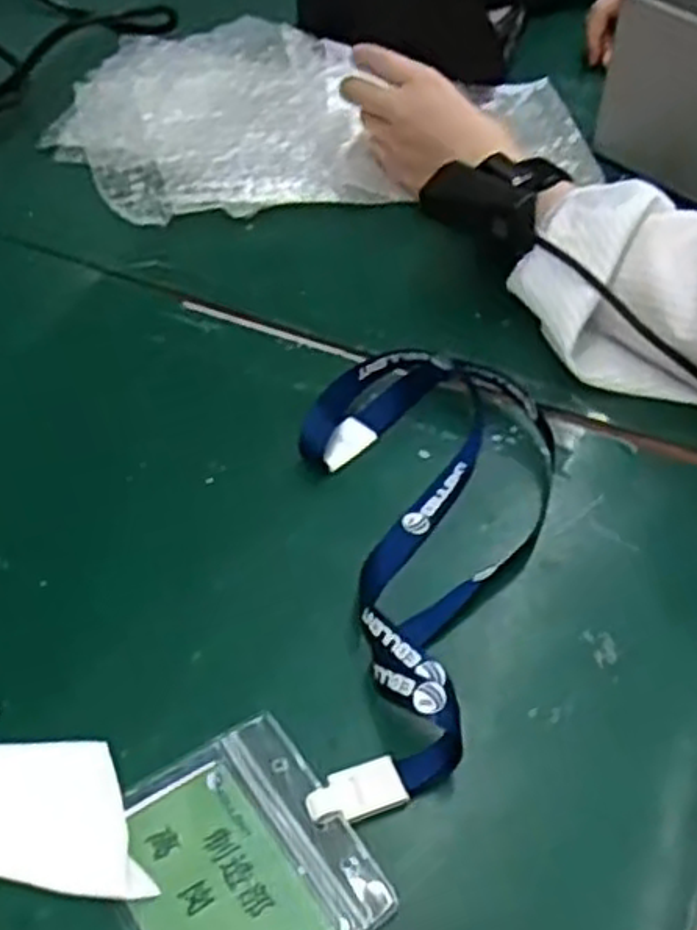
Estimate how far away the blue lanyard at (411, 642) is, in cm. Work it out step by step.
Opposite edges: (402, 351), (411, 801)
Real size: about 20.7 cm
Size in pixels = sqrt((411 - 402)^2 + (801 - 351)^2) = 450 px
Focal length: about 940 px
Distance from the camera = focal length * real size / size in pixels = 940 * 20.7 / 450 = 43.2 cm
